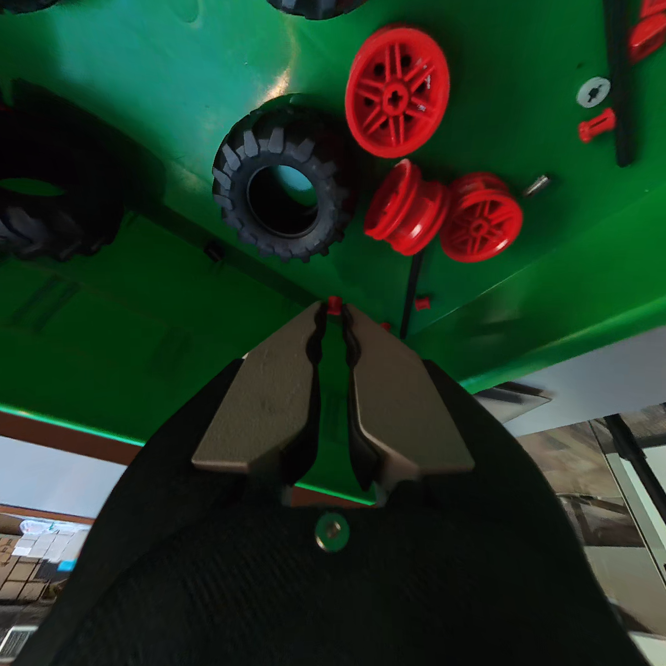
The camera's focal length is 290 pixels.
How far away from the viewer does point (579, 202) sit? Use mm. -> 122 mm
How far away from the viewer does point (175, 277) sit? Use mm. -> 146 mm
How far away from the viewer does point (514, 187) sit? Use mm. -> 120 mm
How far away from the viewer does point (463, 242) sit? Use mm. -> 126 mm
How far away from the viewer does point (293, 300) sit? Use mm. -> 186 mm
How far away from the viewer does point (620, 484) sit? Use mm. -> 1786 mm
